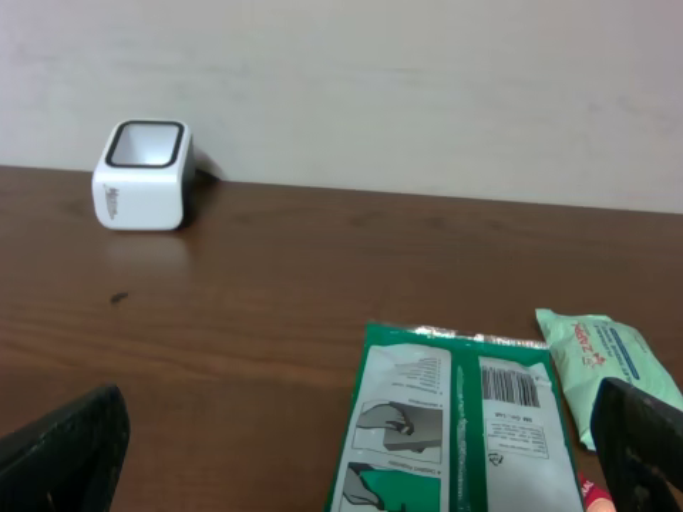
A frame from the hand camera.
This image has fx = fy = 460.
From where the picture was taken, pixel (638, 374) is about 310 mm away.
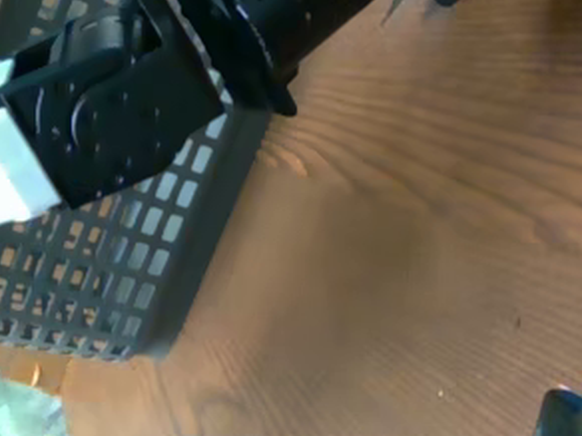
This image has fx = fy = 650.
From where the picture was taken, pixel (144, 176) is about 252 mm away.
